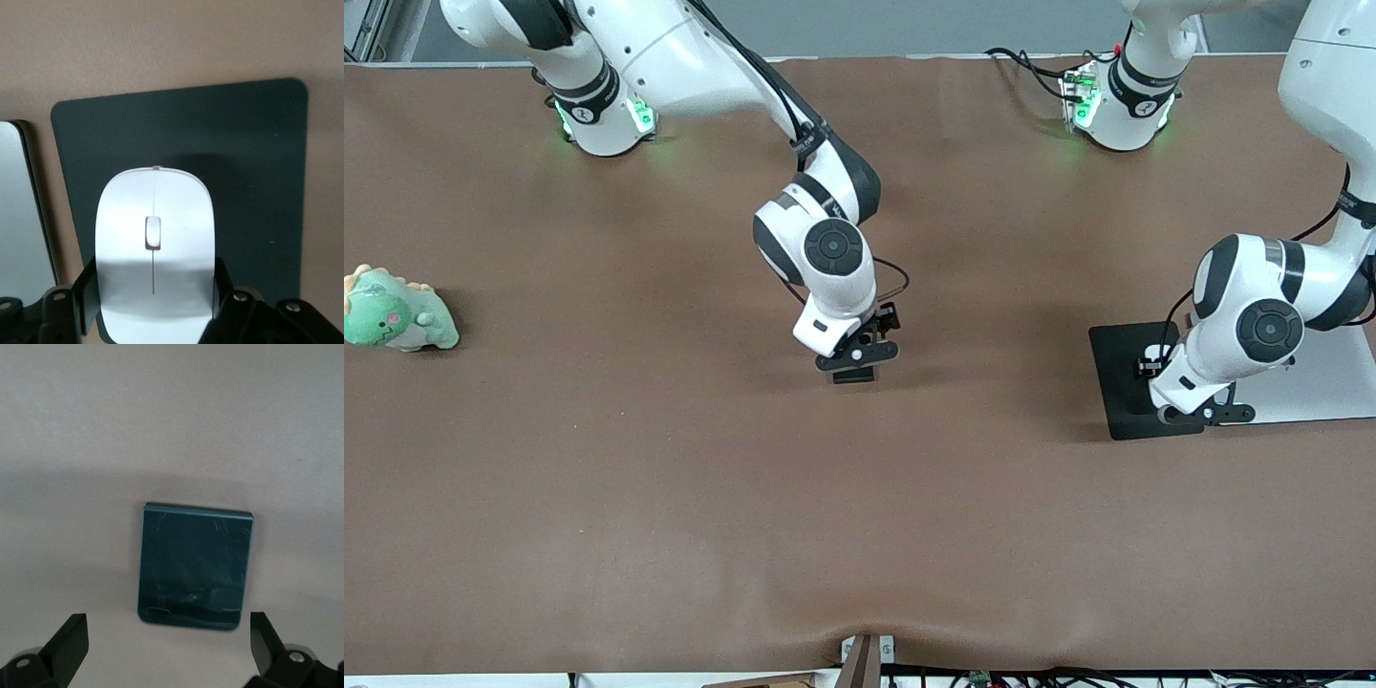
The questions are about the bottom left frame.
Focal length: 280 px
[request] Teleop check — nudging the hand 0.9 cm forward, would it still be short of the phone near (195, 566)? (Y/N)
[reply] Y
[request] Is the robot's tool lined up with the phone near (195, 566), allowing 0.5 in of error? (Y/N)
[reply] N
